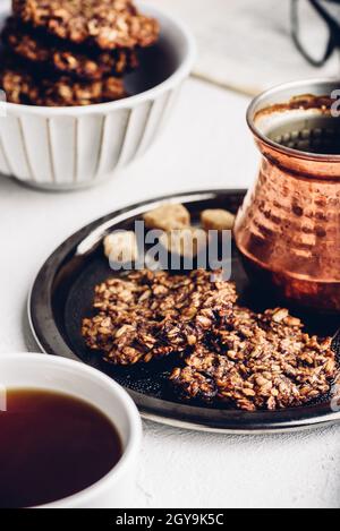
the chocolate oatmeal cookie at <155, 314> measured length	7.0 cm
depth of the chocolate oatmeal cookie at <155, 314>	53.5 cm
